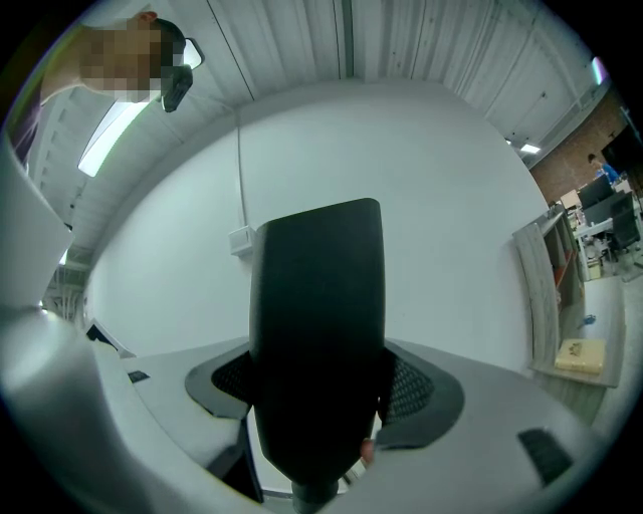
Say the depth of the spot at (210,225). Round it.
58 cm.
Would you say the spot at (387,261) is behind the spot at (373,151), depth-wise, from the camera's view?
No.
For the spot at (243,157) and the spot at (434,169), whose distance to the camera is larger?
The spot at (243,157).
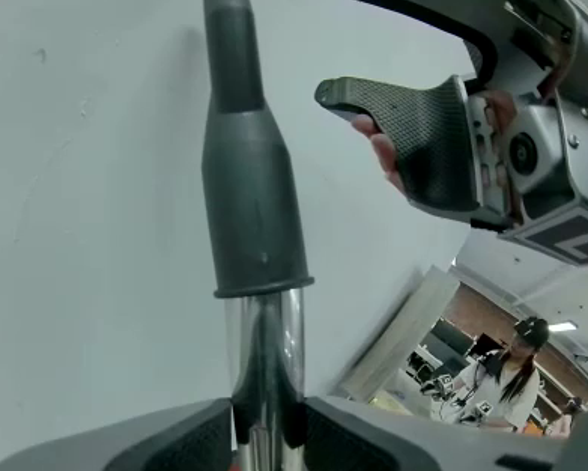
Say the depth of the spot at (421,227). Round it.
74 cm.
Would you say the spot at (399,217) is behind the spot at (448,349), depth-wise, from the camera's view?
No.
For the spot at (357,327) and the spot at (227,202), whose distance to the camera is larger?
The spot at (357,327).
